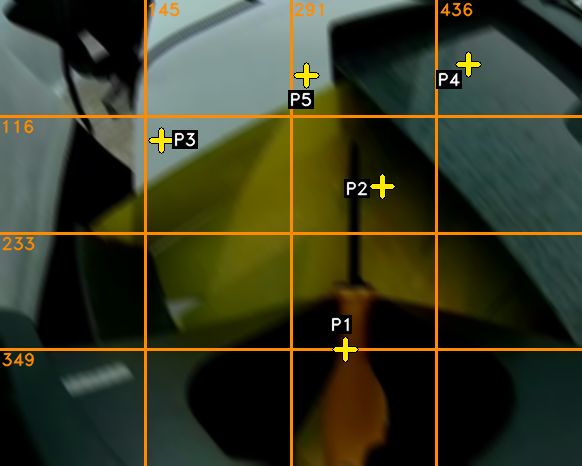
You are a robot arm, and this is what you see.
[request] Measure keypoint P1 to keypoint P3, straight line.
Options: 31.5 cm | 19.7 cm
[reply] 19.7 cm
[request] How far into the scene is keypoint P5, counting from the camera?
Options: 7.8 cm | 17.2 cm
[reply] 17.2 cm
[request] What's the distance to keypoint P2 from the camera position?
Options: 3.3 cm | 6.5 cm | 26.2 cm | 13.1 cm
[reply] 13.1 cm
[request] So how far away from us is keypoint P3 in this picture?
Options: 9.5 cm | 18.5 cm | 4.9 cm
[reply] 18.5 cm
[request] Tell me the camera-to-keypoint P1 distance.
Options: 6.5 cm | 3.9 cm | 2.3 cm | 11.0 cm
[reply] 11.0 cm
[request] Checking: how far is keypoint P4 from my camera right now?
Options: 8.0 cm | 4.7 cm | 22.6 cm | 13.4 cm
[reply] 8.0 cm
